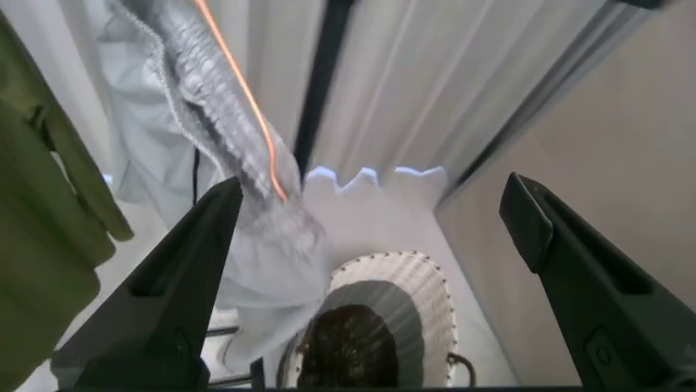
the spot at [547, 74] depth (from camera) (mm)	1258
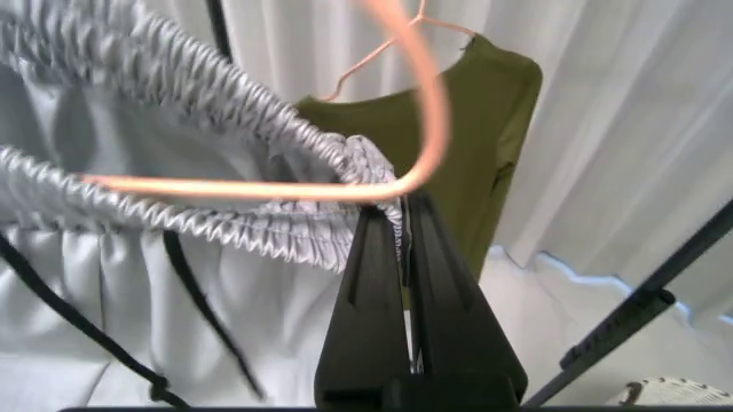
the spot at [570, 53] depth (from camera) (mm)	911
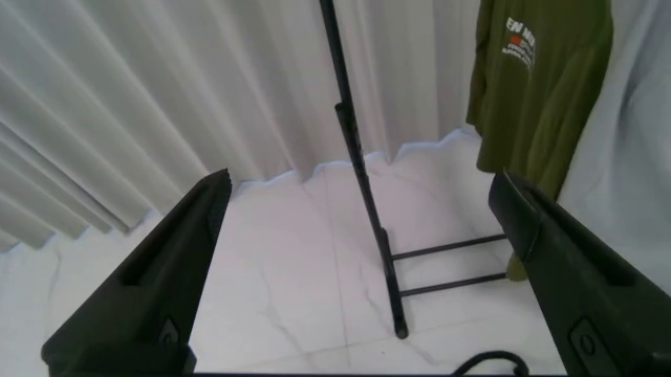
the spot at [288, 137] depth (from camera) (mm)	1449
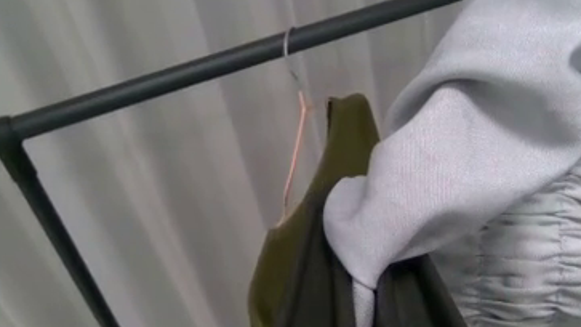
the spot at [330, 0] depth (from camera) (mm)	1204
